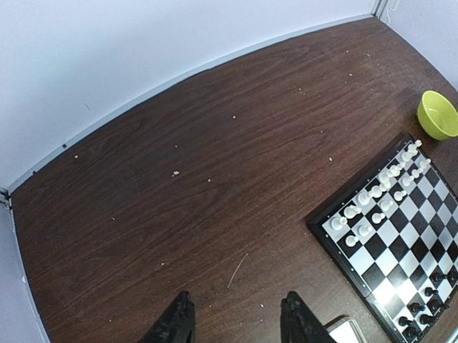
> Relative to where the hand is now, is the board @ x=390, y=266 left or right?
Right
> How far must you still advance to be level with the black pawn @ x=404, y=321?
Approximately 83 mm
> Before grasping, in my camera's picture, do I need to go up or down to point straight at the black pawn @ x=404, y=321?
Down
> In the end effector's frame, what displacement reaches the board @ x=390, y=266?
Right 229 mm; down 154 mm; forward 153 mm
